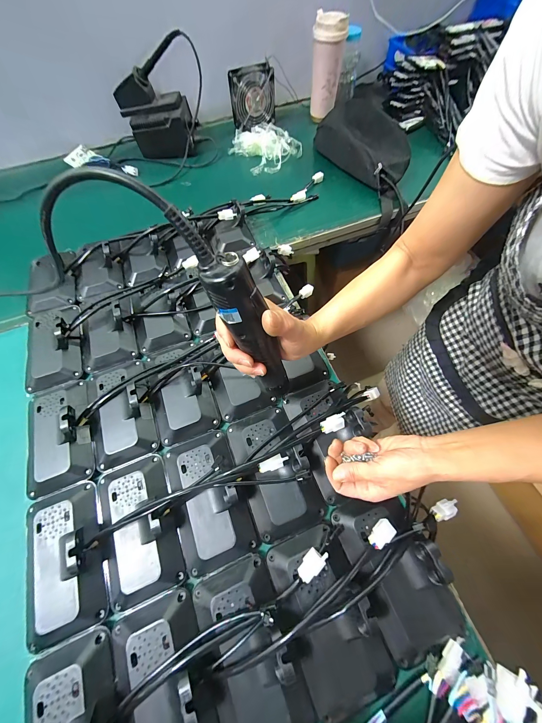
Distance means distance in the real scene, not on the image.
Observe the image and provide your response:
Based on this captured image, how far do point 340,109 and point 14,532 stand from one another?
3.588 feet

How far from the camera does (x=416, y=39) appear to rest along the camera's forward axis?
0.74 m

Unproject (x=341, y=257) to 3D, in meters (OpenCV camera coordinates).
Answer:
(0.288, -0.424, 1.033)

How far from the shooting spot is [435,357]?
52.6cm

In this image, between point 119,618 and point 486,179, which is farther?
point 119,618

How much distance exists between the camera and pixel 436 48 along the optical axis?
0.68m

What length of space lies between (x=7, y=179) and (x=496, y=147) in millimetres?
1042

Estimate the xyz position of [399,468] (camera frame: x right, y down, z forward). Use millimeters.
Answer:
(138, 114, 270)

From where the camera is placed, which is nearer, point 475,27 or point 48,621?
point 48,621

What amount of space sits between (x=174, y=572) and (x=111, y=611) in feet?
0.27

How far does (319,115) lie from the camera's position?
0.76 meters

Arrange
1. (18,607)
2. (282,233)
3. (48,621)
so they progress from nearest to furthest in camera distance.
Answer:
(48,621) < (18,607) < (282,233)

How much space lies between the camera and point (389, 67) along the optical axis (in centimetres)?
75.5

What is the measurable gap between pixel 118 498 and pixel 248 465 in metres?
0.18

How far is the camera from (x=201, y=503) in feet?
1.07

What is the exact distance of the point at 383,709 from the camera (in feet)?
0.86

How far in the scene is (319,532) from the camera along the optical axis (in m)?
0.32

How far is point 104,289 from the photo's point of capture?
1.622 feet

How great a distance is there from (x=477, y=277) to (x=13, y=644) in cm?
82.9

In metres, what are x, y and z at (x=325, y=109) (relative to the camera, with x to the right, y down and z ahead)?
(0.158, -0.731, 0.735)

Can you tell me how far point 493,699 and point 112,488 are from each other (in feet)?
1.43

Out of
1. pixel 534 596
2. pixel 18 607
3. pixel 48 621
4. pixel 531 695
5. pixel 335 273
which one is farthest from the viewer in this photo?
pixel 534 596

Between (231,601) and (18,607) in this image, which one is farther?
(18,607)
